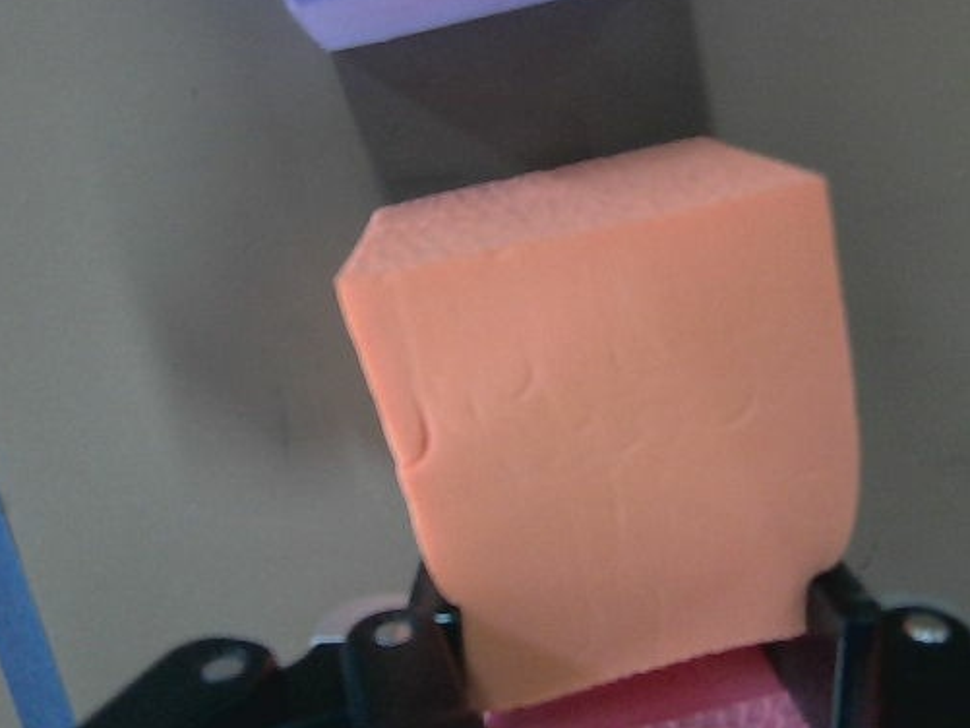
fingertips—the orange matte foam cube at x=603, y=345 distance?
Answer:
About 5.7 cm
